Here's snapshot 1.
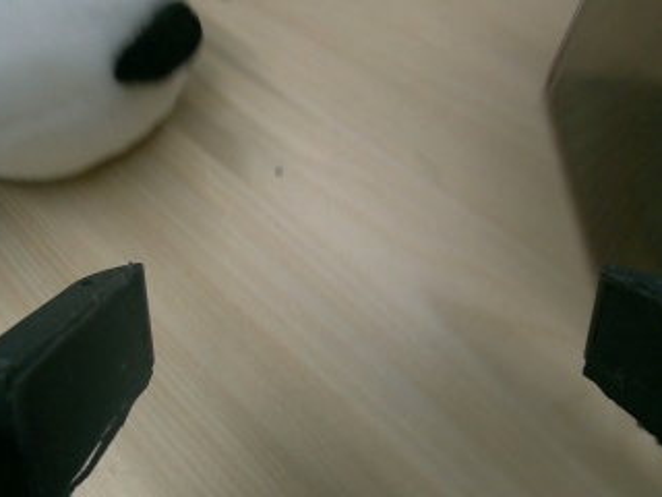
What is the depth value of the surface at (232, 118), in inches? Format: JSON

{"estimate_in": 8.9}

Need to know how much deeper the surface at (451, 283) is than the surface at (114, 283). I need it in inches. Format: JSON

{"estimate_in": 4.5}

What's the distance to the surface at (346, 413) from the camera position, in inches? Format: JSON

{"estimate_in": 6.3}

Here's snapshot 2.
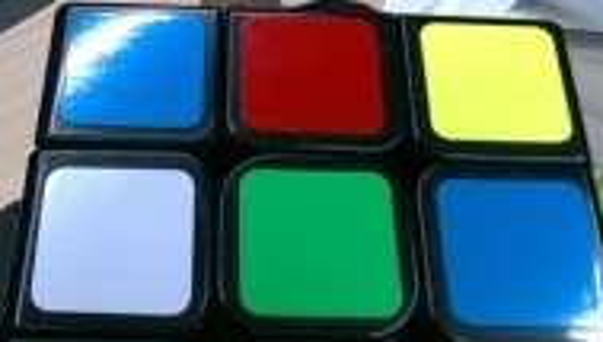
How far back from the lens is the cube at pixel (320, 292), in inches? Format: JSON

{"estimate_in": 2.8}

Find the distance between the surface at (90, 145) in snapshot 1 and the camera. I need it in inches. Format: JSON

{"estimate_in": 6.4}

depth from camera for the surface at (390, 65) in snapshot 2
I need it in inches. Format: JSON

{"estimate_in": 3.4}

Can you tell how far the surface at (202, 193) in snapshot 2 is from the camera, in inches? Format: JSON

{"estimate_in": 3.0}

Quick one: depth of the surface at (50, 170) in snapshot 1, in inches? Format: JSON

{"estimate_in": 6.6}

